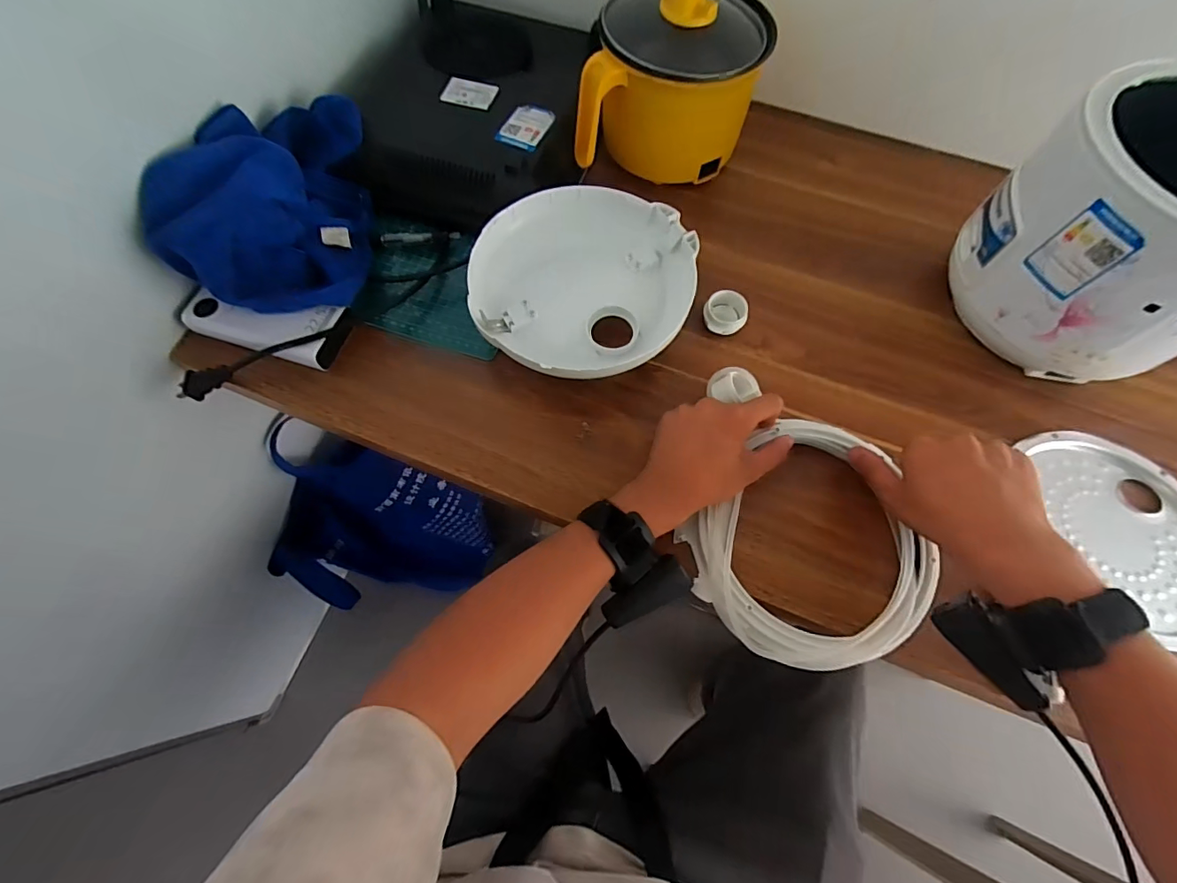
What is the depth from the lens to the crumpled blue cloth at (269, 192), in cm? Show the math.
Edges: (137, 203), (371, 203)
Actual size across the line of sight: about 22.7 cm
Apparent size = 371 - 137 = 234 px
Focal length: about 490 px
Depth = focal length * actual size / apparent size = 490 * 22.7 / 234 = 47.5 cm
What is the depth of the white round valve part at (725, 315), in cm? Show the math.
Edges: (725, 289), (725, 336)
Actual size across the line of sight: about 4.7 cm
Apparent size = 336 - 289 = 47 px
Depth = focal length * actual size / apparent size = 490 * 4.7 / 47 = 49.0 cm
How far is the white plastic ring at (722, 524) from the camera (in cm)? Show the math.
Edges: (748, 443), (936, 593)
Actual size across the line of sight: about 19.3 cm
Apparent size = sqrt((936 - 748)^2 + (593 - 443)^2) = 241 px
Depth = focal length * actual size / apparent size = 490 * 19.3 / 241 = 39.2 cm
